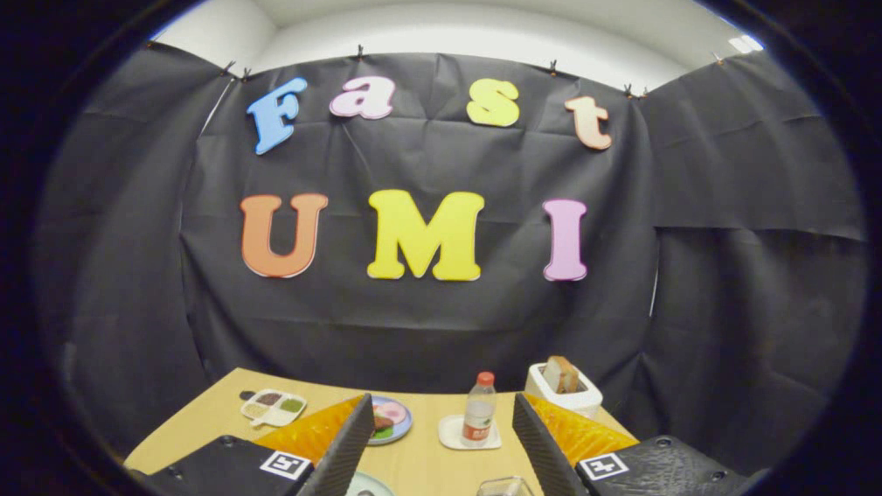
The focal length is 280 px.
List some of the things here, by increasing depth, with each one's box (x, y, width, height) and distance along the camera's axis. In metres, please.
- plastic bottle: [462, 372, 35, 75], 0.474 m
- bread slice: [543, 355, 37, 39], 0.519 m
- white divided sauce dish: [240, 389, 67, 38], 0.536 m
- white tray: [438, 415, 64, 36], 0.571 m
- blue letter: [247, 77, 60, 78], 0.762 m
- orange letter: [240, 193, 88, 85], 0.792 m
- yellow letter: [467, 79, 52, 48], 0.831 m
- orange letter: [565, 96, 47, 54], 0.840 m
- yellow letter: [367, 190, 118, 91], 0.846 m

